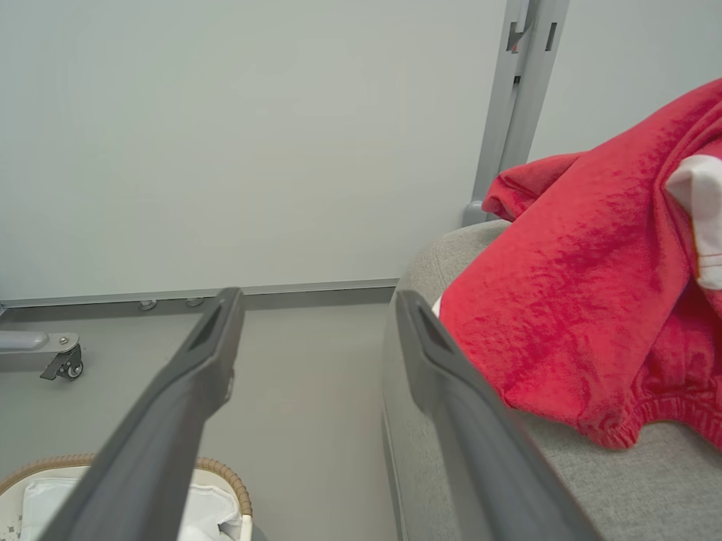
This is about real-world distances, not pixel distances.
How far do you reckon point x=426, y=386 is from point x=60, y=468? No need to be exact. 49 centimeters
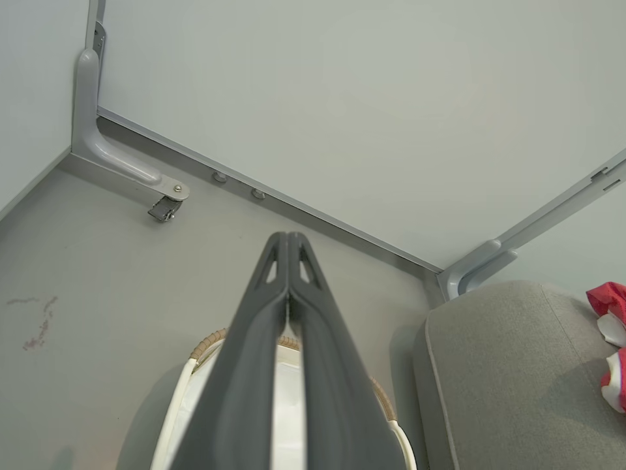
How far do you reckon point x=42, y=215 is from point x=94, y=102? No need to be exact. 21 centimeters
